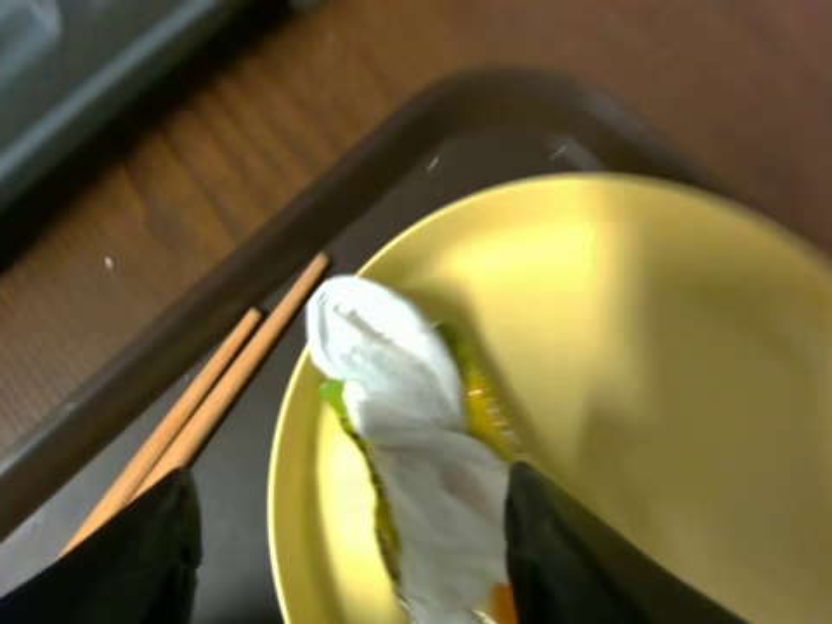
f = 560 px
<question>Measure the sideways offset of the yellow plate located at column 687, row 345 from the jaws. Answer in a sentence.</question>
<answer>With respect to the gripper tips, the lateral displacement of the yellow plate located at column 687, row 345 is 10.9 centimeters to the right.</answer>
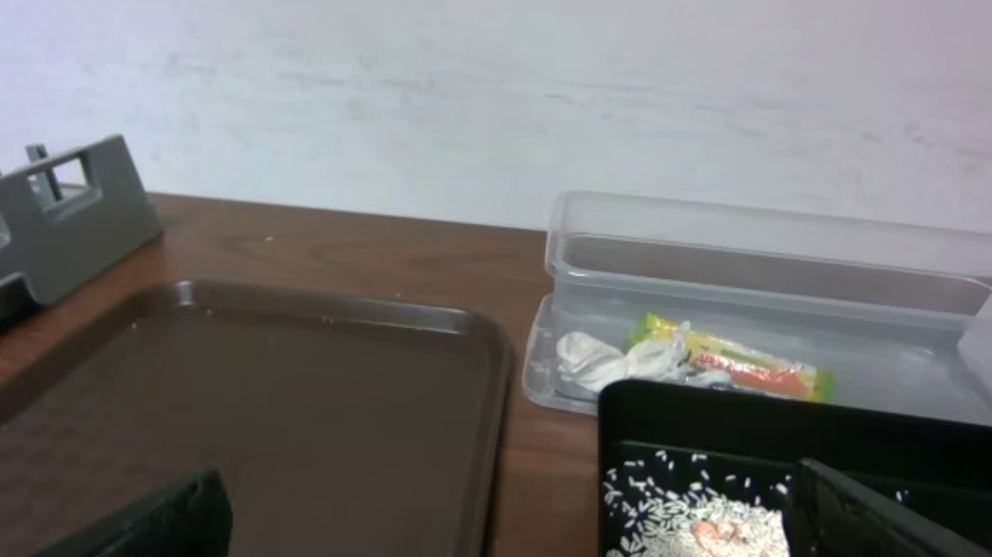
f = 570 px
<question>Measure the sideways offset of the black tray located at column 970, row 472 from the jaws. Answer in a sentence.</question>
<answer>With respect to the gripper tips, the lateral displacement of the black tray located at column 970, row 472 is 26.6 centimeters to the right.</answer>
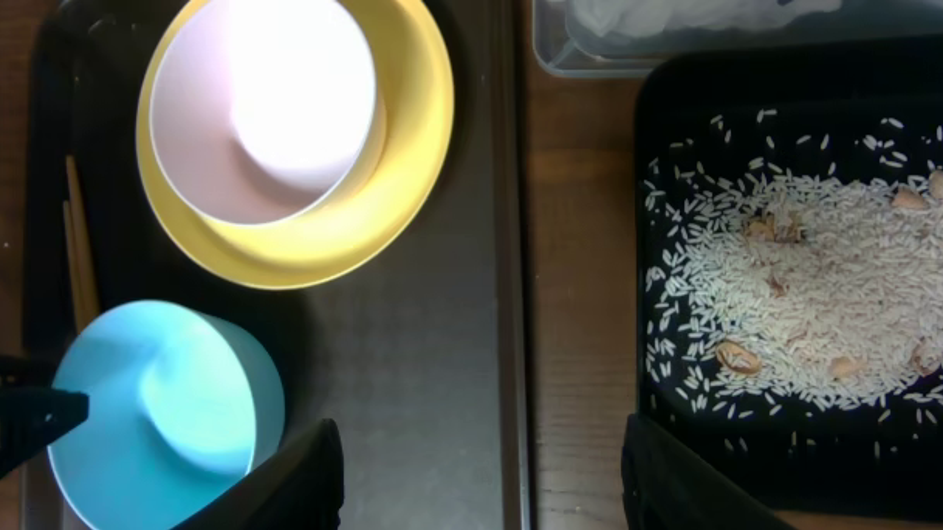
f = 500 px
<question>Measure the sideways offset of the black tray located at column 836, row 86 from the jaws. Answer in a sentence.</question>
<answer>With respect to the gripper tips, the lateral displacement of the black tray located at column 836, row 86 is 16.1 centimeters to the right.</answer>
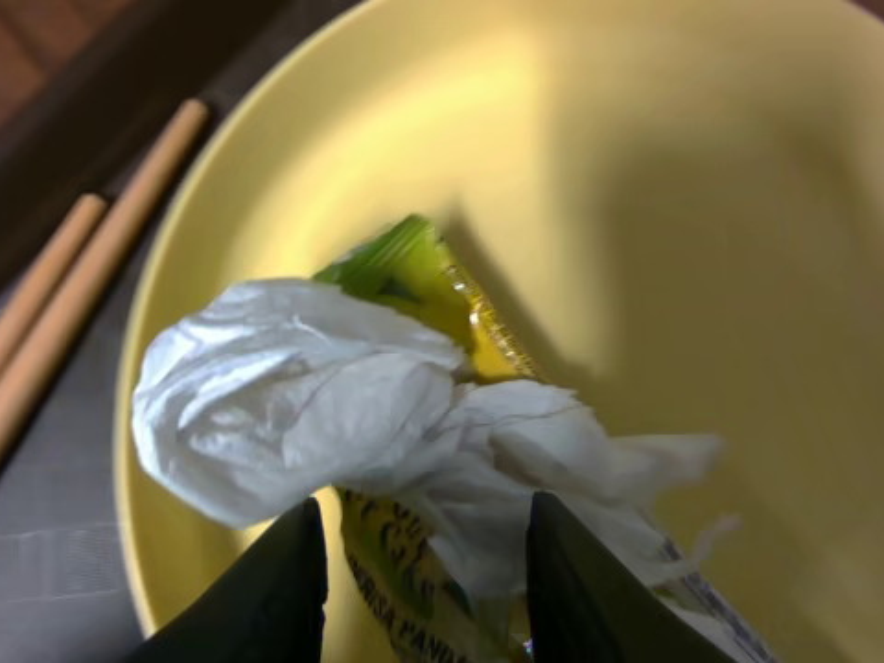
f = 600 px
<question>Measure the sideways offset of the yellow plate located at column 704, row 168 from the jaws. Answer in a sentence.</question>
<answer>With respect to the gripper tips, the lateral displacement of the yellow plate located at column 704, row 168 is 6.6 centimeters to the right.</answer>
